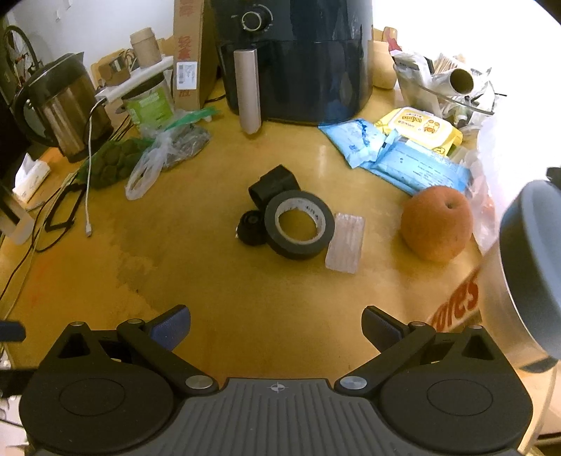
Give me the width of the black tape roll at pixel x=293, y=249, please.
It's about 7.2 cm across.

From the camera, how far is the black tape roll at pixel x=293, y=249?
Roughly 24.9 cm from the viewpoint.

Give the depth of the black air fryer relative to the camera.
Close to 30.4 cm.

